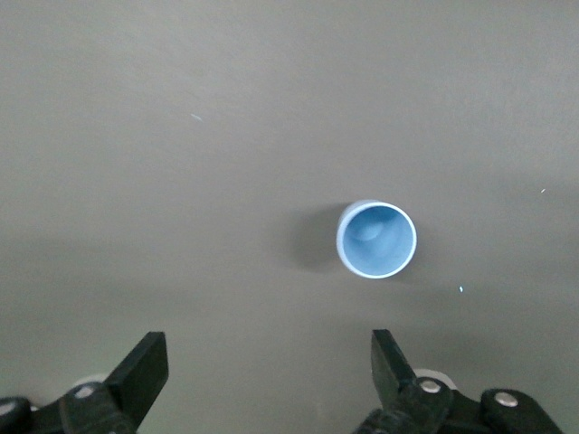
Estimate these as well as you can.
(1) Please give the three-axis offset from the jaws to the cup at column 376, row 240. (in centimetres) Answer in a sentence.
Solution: To bring the fingertips to the cup at column 376, row 240, the gripper must move 11.6 centimetres to the right, 1.4 centimetres up and 28.1 centimetres forward.
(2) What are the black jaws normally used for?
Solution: They are normally used for gripping and picking things up.
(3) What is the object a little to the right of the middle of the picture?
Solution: It is a pale blue cup.
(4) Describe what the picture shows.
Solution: A pale blue cup stands on a plain grey surface, with two black gripper fingers reaching in from the bottom edge.
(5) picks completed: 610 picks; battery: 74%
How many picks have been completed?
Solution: 610 picks have been completed.
